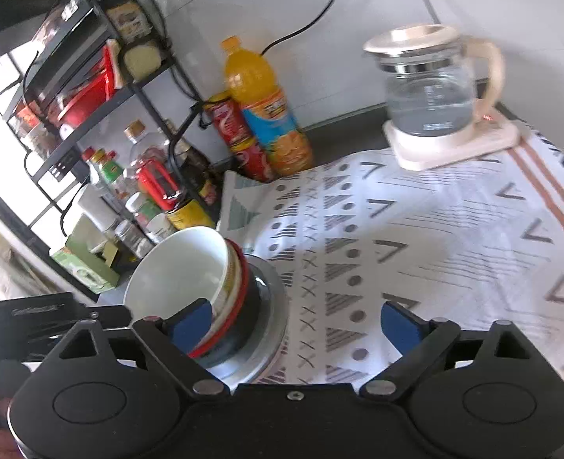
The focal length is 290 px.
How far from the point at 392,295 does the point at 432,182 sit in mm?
196

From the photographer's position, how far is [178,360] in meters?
0.067

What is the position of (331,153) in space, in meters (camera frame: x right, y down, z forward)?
(0.097, -0.148, 0.556)

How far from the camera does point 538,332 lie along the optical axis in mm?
203

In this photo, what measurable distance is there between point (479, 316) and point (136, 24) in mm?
672

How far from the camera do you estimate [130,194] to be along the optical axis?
21.47 inches

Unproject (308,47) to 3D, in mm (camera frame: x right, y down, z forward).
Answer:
(45, -338, 468)

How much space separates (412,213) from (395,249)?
2.54 inches

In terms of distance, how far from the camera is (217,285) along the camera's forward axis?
1.153ft

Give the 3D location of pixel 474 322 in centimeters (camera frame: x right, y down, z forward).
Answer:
(20.3, 9.8, 25.0)

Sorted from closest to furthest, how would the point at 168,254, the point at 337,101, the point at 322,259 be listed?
the point at 168,254 → the point at 322,259 → the point at 337,101

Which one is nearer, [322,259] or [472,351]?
[472,351]

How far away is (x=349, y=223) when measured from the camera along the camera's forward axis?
426mm

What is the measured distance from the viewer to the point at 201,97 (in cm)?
53.6

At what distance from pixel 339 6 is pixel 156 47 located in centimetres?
33.7

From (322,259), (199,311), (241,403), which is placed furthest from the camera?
(322,259)

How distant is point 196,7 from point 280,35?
0.171 metres

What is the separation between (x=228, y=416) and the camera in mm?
48

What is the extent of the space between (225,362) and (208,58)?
521 mm

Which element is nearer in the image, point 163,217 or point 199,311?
point 199,311

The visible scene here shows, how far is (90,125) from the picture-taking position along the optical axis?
1.303 ft

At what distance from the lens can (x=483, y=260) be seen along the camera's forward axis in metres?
0.288
